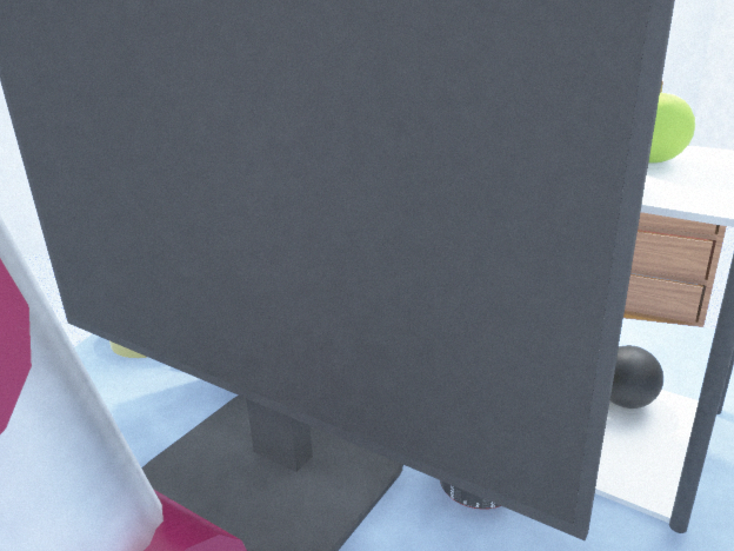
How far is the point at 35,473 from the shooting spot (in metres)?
0.271

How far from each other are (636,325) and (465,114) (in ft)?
1.949

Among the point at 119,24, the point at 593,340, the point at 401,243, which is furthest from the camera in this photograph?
the point at 119,24

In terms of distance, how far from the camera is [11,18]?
1.827ft

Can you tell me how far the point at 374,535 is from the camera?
54.4 centimetres

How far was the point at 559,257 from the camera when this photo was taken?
357mm

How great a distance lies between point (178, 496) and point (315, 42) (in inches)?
16.54

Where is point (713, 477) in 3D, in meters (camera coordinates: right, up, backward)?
(0.325, -0.189, -0.590)

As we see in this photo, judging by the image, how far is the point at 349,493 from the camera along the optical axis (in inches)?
22.62

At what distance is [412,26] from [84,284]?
477mm

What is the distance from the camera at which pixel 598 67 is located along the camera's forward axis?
0.307m

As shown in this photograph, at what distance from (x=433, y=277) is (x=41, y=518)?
0.253m

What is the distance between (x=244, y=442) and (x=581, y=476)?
0.357 meters

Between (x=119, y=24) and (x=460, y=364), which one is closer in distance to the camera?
(x=460, y=364)

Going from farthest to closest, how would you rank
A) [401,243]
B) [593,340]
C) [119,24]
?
[119,24] > [401,243] > [593,340]

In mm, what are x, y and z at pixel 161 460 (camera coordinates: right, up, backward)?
(-203, -183, -623)

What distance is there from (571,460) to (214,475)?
0.347 m

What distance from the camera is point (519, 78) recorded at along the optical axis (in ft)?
1.083

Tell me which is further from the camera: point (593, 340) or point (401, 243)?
point (401, 243)

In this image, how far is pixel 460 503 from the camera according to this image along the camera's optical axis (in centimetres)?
56.6

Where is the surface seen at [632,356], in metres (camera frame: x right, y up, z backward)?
(0.274, -0.083, -0.649)

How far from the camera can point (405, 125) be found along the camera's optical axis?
1.243ft
